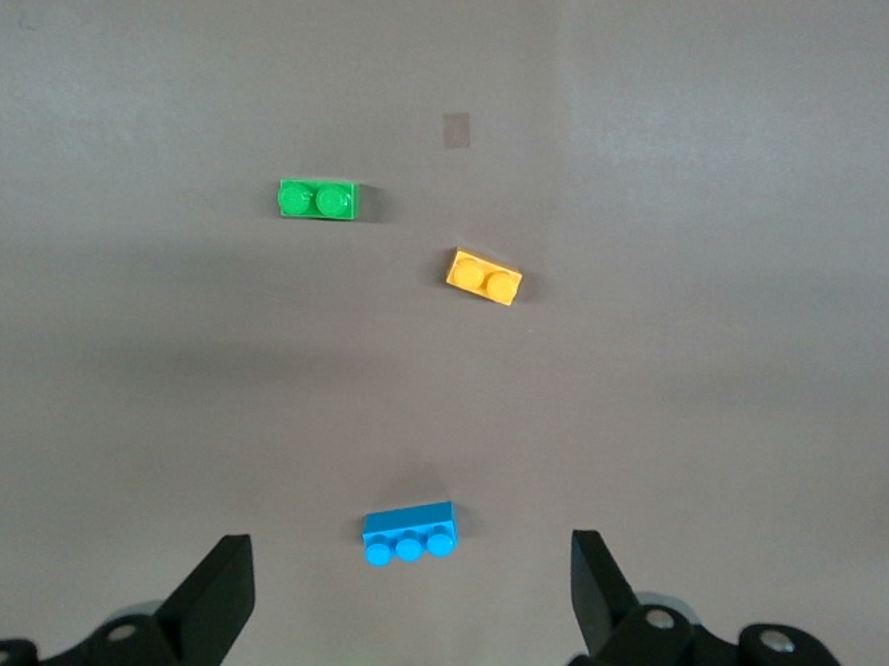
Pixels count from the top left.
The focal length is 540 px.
- Must the end effector translate rightward to align with the green two-stud brick?
- no
- I'm aiming for the block seen at 406,533: left or right from here?
- left
- Give the along-axis distance from the fingertip plane to the block seen at 406,533.
- 372 mm
